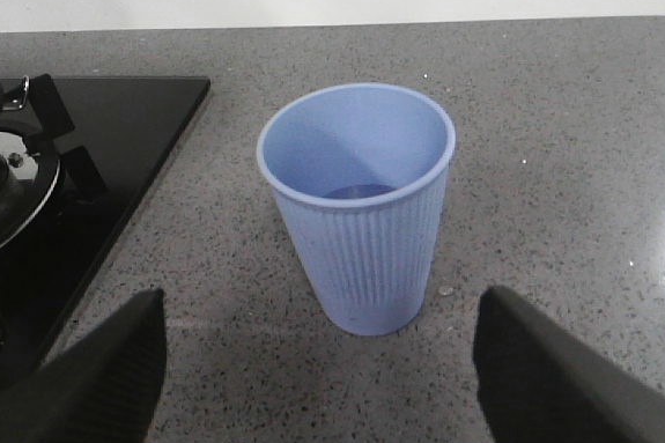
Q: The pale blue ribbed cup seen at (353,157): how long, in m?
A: about 0.114 m
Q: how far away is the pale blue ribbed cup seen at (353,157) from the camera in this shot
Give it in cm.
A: about 28.3 cm
